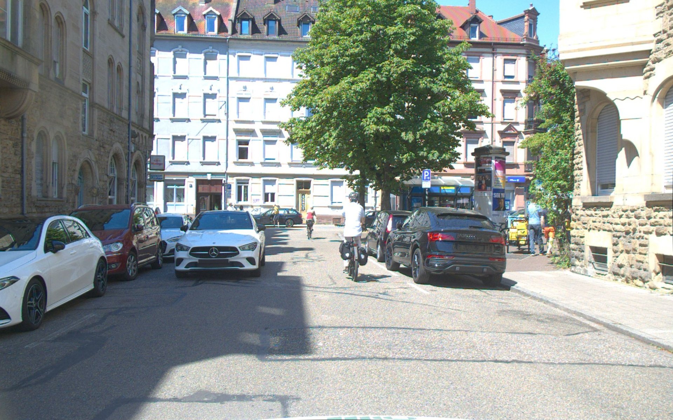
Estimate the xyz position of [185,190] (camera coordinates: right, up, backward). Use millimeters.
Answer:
(-13683, 1333, -49617)

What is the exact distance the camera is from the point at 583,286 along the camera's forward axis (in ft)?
37.3

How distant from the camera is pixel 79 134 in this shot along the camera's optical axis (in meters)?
21.1

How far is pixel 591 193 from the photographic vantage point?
13520 millimetres

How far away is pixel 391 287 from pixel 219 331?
484cm

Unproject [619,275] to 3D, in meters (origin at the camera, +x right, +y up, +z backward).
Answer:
(5.97, -1.43, -12.17)

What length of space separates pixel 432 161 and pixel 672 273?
13.2 m

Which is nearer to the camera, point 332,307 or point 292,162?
point 332,307

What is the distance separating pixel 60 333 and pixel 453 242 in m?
7.48

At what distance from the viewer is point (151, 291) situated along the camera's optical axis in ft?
34.0

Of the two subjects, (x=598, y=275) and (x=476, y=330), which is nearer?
(x=476, y=330)

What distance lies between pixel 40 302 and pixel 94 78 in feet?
57.8

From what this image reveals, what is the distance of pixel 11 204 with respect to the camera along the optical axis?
16.1m

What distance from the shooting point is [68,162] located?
2021 cm

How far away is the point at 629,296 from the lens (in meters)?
10.1

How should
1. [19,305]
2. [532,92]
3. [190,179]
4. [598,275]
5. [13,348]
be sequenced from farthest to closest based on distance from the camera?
1. [190,179]
2. [532,92]
3. [598,275]
4. [19,305]
5. [13,348]

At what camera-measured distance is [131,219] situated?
40.9ft

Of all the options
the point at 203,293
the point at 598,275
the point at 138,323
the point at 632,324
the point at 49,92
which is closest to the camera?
the point at 138,323

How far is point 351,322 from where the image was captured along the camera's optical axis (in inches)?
295

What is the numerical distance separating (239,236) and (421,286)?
157 inches

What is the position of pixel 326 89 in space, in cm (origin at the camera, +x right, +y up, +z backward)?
(-66, 468, -2365)

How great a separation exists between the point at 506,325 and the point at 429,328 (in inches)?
48.9

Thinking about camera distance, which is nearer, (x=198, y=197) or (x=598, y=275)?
(x=598, y=275)
